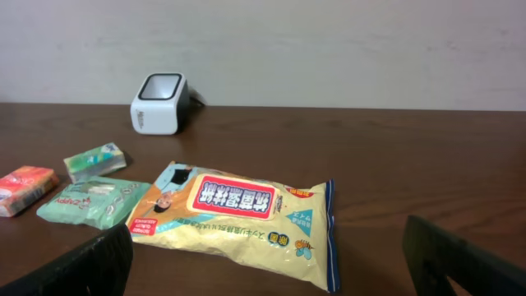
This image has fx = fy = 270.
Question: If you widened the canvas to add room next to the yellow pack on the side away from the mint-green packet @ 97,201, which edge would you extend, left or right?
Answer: Right.

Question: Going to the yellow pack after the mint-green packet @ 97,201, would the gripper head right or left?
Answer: Right.

